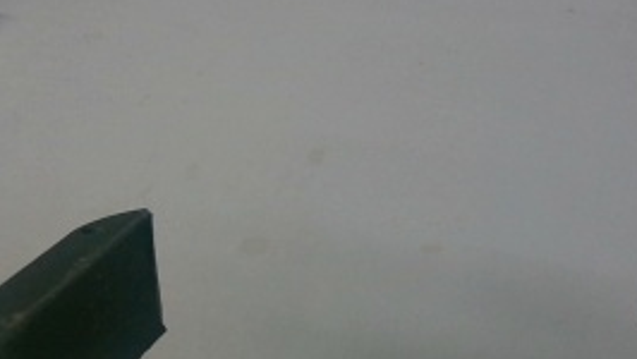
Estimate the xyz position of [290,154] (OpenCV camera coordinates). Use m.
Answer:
(-0.010, -0.009, 0.196)

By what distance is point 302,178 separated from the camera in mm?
187

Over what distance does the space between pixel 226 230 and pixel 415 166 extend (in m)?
0.07

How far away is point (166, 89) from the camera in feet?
0.78

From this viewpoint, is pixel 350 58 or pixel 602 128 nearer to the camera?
pixel 602 128

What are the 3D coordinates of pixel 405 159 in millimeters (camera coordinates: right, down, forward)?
(31, -7, 185)

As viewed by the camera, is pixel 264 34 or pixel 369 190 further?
pixel 264 34

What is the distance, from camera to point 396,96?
0.682 feet

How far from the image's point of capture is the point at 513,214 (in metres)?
0.16

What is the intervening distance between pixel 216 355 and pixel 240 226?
45 mm

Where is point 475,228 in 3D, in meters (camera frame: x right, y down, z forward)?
(0.049, 0.015, 0.160)

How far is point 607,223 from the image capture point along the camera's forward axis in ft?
0.50

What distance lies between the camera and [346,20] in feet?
0.82

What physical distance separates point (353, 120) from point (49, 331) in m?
0.15

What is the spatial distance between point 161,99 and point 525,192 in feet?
0.52

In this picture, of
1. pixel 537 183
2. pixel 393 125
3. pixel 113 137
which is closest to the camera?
pixel 537 183

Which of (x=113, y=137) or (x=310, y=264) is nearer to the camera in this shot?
(x=310, y=264)

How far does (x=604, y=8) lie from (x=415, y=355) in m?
0.18

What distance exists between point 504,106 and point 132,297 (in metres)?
0.16

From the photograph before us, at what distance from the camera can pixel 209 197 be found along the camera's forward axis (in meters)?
0.19

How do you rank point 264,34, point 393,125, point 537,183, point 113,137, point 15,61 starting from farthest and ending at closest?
point 15,61, point 264,34, point 113,137, point 393,125, point 537,183

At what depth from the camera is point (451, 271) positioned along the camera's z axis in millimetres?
152

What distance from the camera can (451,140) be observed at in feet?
0.61
